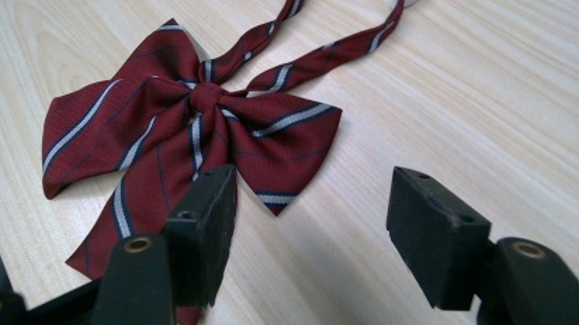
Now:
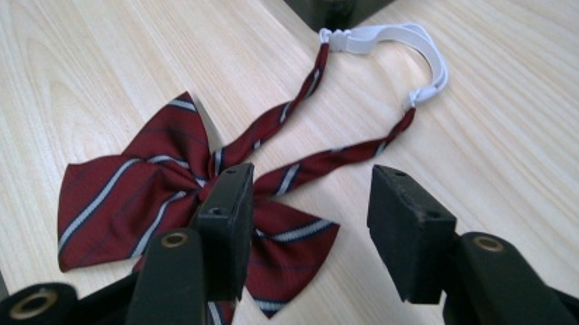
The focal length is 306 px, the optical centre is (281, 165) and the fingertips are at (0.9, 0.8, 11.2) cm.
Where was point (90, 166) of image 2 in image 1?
[76, 95]
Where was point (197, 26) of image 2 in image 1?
out of view
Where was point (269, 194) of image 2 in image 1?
[264, 89]
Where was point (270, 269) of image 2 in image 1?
[270, 160]
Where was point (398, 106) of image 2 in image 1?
[386, 11]
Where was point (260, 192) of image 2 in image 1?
[254, 89]
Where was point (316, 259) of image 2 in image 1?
[321, 143]
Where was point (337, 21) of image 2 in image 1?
out of view
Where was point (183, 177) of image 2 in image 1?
[173, 86]
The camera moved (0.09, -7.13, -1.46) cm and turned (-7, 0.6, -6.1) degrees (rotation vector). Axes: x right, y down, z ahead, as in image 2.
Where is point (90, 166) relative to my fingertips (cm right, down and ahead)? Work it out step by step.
Match in image 1: (76, 95)
Lens distortion: small
With the camera's turn undone = (76, 95) rotated by (7, -0.6, 6.1) degrees = (74, 31)
Shift in y = 31 − 166 = -135 px
Pixels from centre = 31 − 165 = -134 px
Depth = (focal length × move down − pixels from centre × move ahead) / shift = (306 × (-7.13) − (-134) × (-1.46)) / (-135) = (-2181.78 − 195.64) / (-135) = -2377.42 / (-135) = 17.6 cm
Right of the camera = (x − centre x) × depth / focal length = (90 − 281) × 17.6 / 306 = -11.0 cm
Down from the camera = (y − centre y) × depth / focal length = (166 − 165) × 17.6 / 306 = 0.1 cm
Offset = (right, down, depth) − fingertips = (-11.0, 0.1, 17.6) − (0.9, 0.8, 11.2) = (-11.9, -0.7, 6.4) cm
Would the fingertips close on that exact spot? no
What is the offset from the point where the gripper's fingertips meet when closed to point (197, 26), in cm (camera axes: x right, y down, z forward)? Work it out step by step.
Match in image 1: out of view, so can't triangulate
Depth by eye ≈ 20.8 cm
Right of the camera = (x − centre x) × depth / focal length = (197 − 281) × 20.8 / 306 = -5.7 cm
Down from the camera = (y − centre y) × depth / focal length = (26 − 165) × 20.8 / 306 = -9.4 cm
Offset = (right, down, depth) − fingertips = (-5.7, -9.4, 20.8) − (0.9, 0.8, 11.2) = (-6.6, -10.2, 9.6) cm
Would the fingertips close on that exact spot? no
